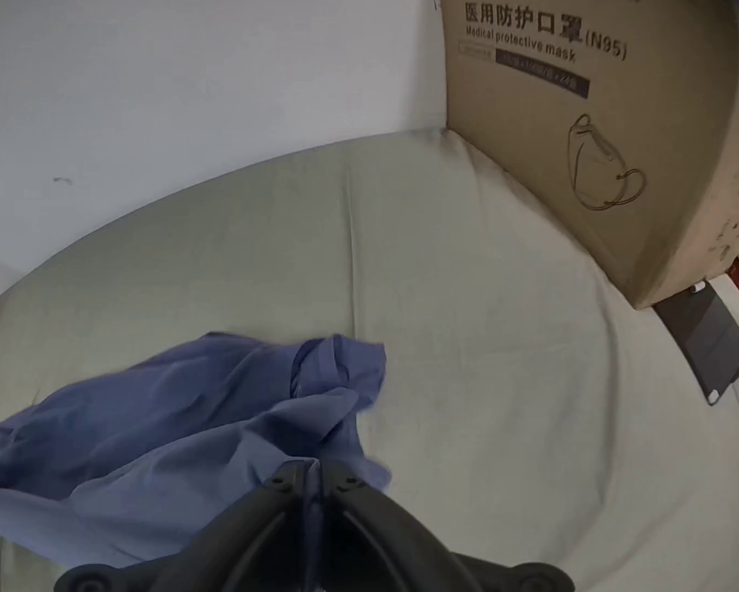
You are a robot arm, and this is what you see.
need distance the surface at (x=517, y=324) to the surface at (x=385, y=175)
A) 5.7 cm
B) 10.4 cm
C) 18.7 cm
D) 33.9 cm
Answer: D) 33.9 cm
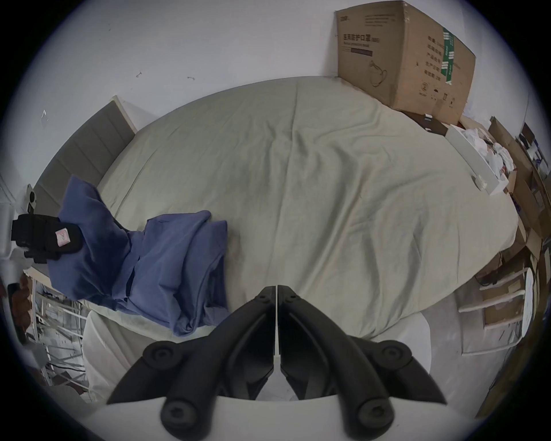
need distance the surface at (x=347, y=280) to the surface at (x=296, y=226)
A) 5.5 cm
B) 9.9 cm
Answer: B) 9.9 cm
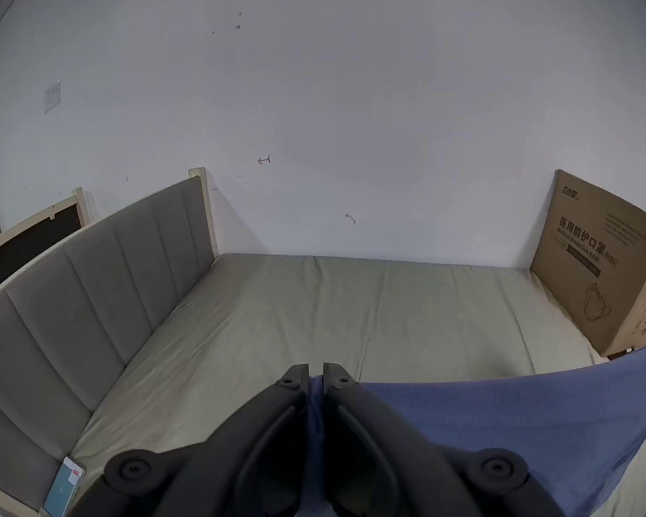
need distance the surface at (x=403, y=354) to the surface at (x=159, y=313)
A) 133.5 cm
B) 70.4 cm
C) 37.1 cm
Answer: B) 70.4 cm
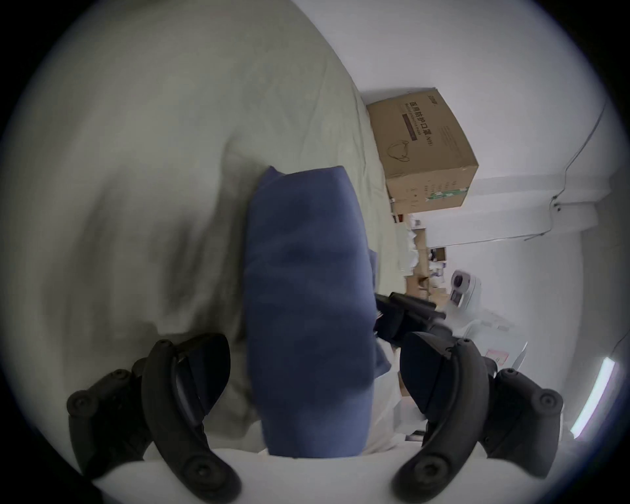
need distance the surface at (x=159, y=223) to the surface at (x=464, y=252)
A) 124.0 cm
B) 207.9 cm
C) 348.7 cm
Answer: C) 348.7 cm
